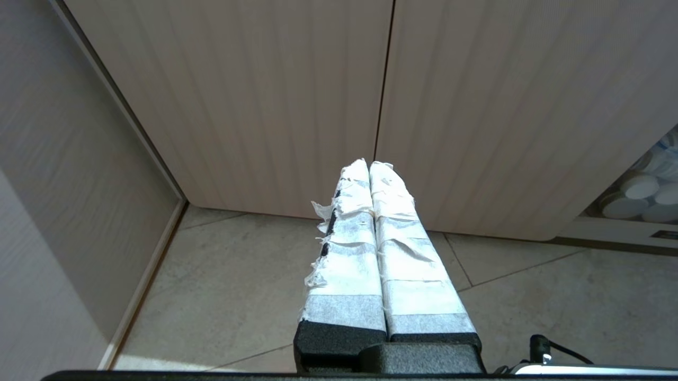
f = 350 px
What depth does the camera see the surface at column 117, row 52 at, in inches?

19.6 inches

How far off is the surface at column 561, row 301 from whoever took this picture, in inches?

30.2 inches

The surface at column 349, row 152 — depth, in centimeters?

62.1 centimeters

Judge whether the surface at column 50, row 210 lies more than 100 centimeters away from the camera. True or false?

False

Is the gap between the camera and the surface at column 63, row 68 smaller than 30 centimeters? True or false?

False

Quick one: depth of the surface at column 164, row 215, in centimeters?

81.6 centimeters

